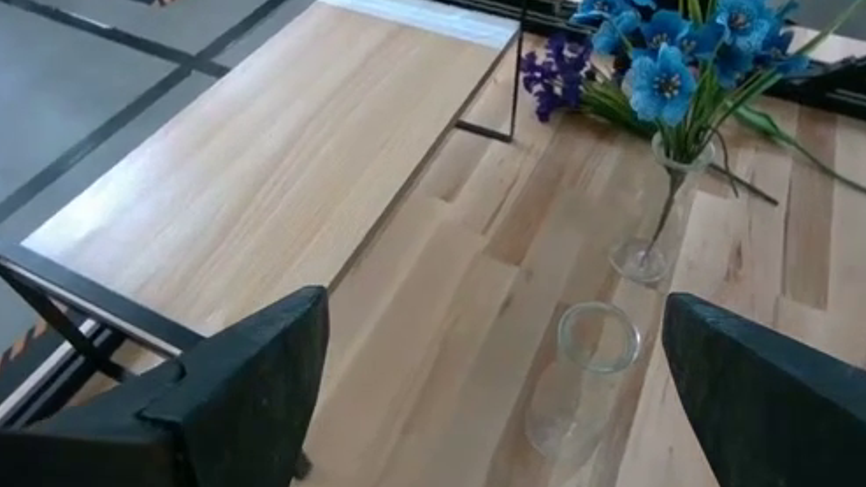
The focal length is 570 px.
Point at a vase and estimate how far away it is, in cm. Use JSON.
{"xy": [596, 338], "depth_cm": 33.7}
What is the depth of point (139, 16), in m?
2.37
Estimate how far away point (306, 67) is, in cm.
48.0
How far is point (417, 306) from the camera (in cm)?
50.4
